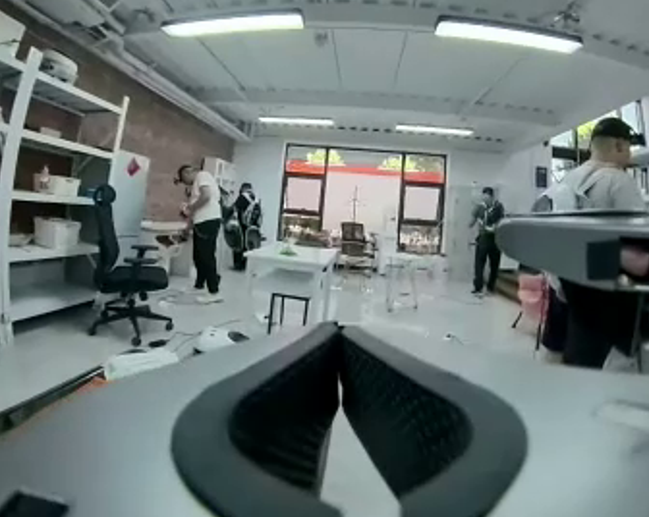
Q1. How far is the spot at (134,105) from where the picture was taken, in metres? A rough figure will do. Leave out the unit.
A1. 3.01

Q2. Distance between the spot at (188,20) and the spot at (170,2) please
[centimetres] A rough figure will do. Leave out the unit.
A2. 61

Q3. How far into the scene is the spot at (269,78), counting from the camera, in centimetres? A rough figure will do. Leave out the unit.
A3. 353

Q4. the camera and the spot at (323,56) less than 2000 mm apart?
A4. No.

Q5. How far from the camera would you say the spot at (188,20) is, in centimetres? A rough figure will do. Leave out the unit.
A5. 169

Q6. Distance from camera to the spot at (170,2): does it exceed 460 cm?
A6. No.

